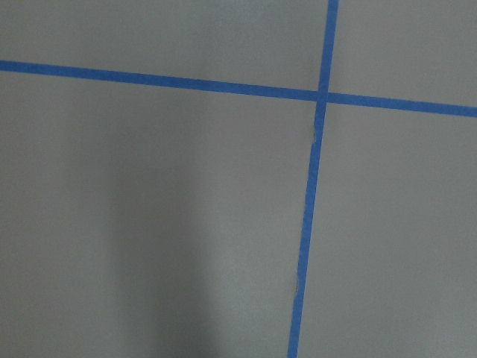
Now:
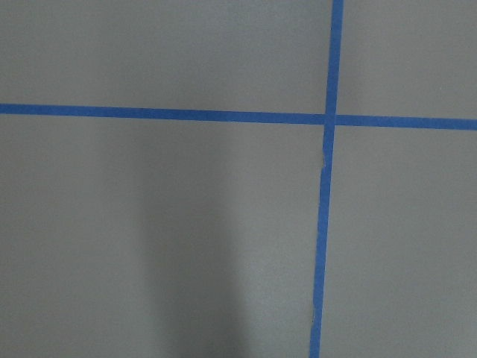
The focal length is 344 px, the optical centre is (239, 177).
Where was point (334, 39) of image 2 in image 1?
[330, 18]
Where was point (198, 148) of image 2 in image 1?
[190, 117]
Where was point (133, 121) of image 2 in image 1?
[125, 86]
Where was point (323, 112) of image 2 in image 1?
[316, 89]
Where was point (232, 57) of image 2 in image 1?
[230, 28]
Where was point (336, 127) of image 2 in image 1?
[328, 104]
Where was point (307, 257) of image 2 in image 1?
[293, 232]
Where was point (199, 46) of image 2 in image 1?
[197, 15]
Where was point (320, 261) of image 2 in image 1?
[305, 236]
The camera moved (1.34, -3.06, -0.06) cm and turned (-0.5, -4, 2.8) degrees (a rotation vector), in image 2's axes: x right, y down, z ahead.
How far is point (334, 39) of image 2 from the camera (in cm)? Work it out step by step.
Same point in image 1: (330, 18)
Lens distortion: small
Without the rotation = (330, 18) rotated by (0.5, 4, -2.8) degrees = (348, 6)
Disparity in y = 6 - 39 = -33 px
Pixels from centre = 6 - 177 = -171 px
Depth = (focal length × move down - pixels from centre × move ahead) / disparity = (344 × (-3.06) - (-171) × (-0.06)) / (-33) = (-1052.64 - 10.26) / (-33) = -1062.9 / (-33) = 32.2 cm
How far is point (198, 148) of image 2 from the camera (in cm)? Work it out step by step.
Same point in image 1: (190, 117)
Lens distortion: small
Without the rotation = (190, 117) rotated by (0.5, 4, -2.8) degrees = (211, 116)
Disparity in y = 116 - 148 = -32 px
Pixels from centre = 116 - 177 = -61 px
Depth = (focal length × move down - pixels from centre × move ahead) / disparity = (344 × (-3.06) - (-61) × (-0.06)) / (-32) = (-1052.64 - 3.66) / (-32) = -1056.3 / (-32) = 33.0 cm
